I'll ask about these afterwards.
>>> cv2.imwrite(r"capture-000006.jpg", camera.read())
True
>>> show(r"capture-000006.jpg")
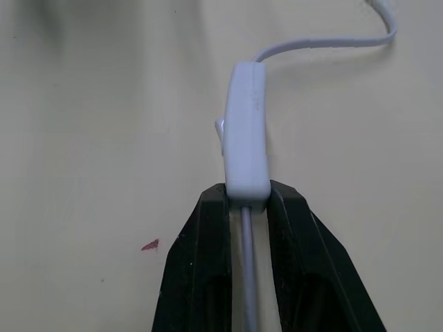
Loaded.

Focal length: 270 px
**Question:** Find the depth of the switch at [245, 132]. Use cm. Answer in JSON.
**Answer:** {"answer_cm": 9}

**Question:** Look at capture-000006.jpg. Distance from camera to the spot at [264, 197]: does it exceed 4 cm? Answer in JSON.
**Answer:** {"answer": true}

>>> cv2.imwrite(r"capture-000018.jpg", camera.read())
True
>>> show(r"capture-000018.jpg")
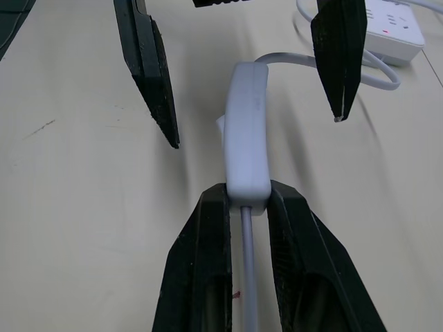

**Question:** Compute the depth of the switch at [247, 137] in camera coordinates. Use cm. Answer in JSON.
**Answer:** {"answer_cm": 9}

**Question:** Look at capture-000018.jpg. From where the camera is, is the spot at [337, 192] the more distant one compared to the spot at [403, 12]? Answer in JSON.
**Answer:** {"answer": false}

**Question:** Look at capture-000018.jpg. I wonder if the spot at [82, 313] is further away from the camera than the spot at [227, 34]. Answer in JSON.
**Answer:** {"answer": false}

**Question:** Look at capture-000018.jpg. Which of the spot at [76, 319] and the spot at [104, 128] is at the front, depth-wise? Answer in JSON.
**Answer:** {"answer": "spot at [76, 319]"}

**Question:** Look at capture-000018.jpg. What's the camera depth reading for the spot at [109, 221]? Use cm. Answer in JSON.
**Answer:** {"answer_cm": 16}

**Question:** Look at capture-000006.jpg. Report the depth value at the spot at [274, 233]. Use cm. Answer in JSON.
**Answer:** {"answer_cm": 8}

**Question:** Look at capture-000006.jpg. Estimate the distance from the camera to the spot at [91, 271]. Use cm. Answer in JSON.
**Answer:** {"answer_cm": 10}

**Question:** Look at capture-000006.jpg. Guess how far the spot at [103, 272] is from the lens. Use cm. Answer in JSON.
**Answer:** {"answer_cm": 11}

